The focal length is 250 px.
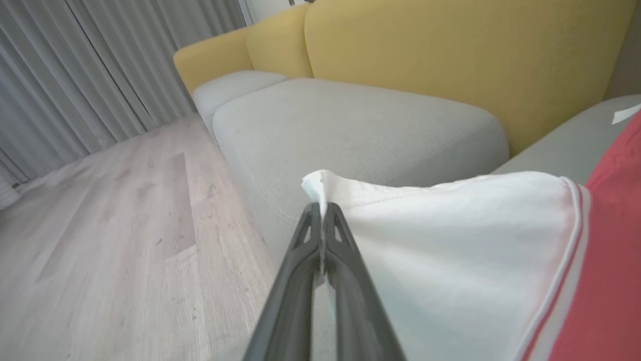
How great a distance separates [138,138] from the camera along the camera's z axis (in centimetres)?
263.9

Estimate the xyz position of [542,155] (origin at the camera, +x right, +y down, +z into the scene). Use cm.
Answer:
(32.6, -3.7, 35.2)

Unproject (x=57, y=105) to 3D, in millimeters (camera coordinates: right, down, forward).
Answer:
(-2636, -757, 2378)

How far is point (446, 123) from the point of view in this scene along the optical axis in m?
0.52

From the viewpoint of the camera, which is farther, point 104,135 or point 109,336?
point 104,135

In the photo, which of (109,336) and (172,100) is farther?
(172,100)

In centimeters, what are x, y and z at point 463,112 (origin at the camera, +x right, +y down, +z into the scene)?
(32.0, -15.3, 55.5)

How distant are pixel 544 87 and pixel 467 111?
0.15 meters

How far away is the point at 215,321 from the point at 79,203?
162.9 centimetres

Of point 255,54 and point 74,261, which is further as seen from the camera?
point 255,54

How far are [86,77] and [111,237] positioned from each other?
2.27m

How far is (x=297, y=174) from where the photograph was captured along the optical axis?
0.49 meters

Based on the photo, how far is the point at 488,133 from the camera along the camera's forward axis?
0.52 metres

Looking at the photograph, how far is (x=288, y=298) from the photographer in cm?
6.2

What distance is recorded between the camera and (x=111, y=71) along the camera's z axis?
98.39 inches

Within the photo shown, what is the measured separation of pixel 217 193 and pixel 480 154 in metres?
1.12

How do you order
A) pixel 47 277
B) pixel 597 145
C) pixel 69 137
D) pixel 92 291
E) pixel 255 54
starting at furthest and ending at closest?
pixel 69 137, pixel 255 54, pixel 47 277, pixel 92 291, pixel 597 145

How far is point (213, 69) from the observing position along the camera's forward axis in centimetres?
228.6

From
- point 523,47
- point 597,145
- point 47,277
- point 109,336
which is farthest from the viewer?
point 47,277

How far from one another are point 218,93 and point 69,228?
1.14 metres

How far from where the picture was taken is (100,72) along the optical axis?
2.46 m

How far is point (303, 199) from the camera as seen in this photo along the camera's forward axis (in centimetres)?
43.1

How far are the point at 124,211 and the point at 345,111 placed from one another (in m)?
1.36
